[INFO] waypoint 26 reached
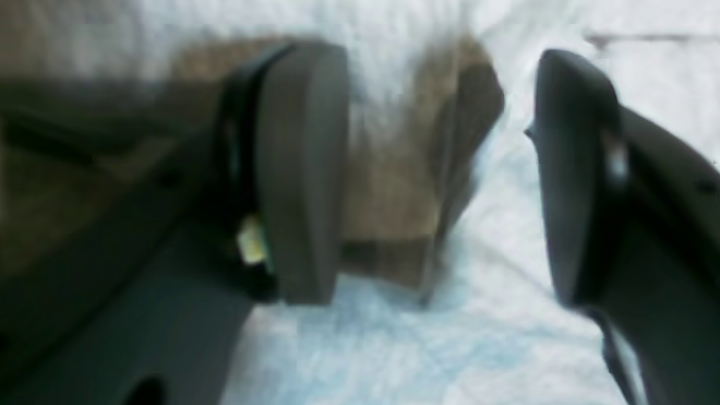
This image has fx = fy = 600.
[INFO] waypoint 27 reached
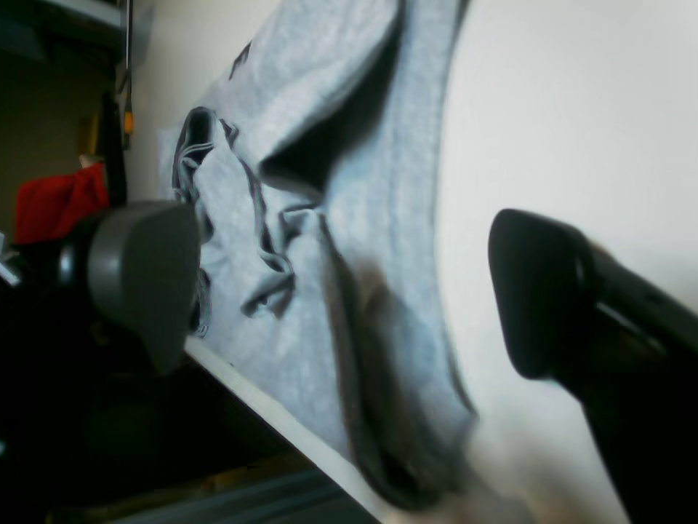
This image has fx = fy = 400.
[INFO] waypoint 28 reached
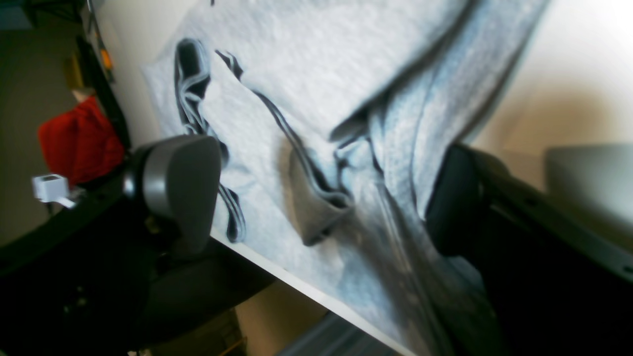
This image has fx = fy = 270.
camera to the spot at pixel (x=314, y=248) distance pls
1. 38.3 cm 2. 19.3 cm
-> 2
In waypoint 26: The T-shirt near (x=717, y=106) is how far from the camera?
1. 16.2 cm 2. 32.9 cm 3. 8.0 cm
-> 1
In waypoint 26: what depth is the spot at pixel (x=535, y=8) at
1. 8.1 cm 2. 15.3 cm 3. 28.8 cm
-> 2
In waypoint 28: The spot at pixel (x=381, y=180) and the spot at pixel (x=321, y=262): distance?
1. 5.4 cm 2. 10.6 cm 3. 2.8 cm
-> 2
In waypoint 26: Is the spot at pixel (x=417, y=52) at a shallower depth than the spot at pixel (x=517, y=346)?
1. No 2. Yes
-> 2
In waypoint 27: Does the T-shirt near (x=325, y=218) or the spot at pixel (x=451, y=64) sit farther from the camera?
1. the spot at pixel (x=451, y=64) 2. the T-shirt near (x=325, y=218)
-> 2
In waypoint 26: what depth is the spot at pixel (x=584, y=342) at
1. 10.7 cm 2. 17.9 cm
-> 2
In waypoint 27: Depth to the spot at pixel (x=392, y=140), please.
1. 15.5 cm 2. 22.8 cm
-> 1
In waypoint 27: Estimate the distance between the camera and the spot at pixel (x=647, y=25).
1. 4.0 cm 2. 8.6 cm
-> 2
